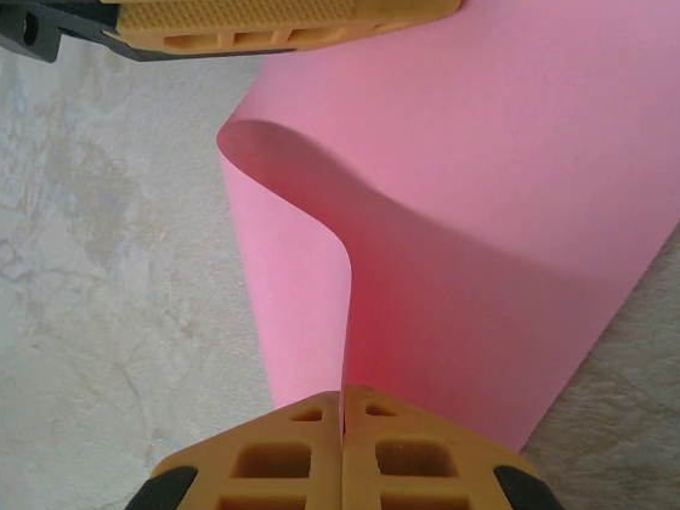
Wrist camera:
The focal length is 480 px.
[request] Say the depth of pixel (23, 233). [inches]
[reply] roughly 8.8 inches
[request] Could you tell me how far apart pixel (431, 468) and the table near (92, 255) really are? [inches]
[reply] roughly 6.2 inches
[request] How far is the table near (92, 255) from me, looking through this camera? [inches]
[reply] roughly 7.3 inches
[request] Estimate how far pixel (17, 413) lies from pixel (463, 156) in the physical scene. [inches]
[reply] roughly 10.1 inches
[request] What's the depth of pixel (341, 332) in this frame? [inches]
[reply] roughly 4.6 inches
